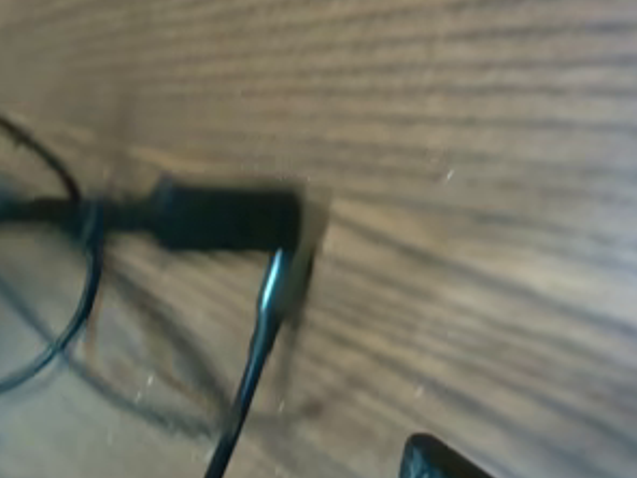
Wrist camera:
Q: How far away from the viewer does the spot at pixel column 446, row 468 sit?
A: 8.7 centimetres
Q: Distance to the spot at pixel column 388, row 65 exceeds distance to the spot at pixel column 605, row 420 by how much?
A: 3.4 centimetres
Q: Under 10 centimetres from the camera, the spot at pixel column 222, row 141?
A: no
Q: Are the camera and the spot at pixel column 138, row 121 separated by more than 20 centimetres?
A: yes
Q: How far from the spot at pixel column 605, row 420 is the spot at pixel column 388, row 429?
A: 5.4 centimetres
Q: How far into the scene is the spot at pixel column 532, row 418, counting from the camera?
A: 17.6 centimetres
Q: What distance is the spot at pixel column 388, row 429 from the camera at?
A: 19.9 centimetres
